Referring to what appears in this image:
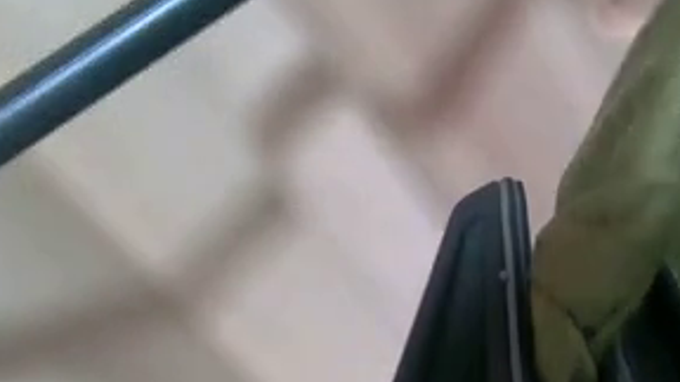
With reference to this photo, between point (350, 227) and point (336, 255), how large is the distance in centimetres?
2.5

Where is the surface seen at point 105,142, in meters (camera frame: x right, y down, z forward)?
(-0.133, -0.027, 0.474)

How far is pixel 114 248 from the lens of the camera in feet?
1.649

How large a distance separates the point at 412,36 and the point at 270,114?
0.327ft

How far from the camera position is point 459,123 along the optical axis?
49.0 cm

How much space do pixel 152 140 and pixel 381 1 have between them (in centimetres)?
15.6

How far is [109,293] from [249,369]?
0.111 meters

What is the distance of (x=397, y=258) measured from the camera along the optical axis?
0.484 m

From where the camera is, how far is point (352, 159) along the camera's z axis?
0.460 meters

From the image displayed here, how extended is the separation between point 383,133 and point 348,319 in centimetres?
14.7

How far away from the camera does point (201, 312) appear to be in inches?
20.90

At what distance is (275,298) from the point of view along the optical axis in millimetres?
532

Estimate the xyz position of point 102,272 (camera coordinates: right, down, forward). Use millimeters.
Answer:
(-143, 51, 499)

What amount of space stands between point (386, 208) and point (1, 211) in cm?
21.4

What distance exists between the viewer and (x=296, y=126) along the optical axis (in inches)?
17.56

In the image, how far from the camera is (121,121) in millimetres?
469

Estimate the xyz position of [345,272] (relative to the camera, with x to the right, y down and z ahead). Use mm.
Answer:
(4, 52, 495)

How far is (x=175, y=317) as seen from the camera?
527 mm
